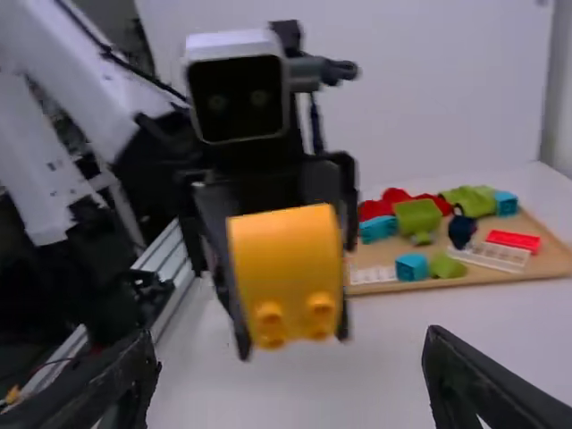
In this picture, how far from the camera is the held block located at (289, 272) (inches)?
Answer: 4.0 in
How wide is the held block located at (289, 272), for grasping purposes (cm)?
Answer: 3.2 cm
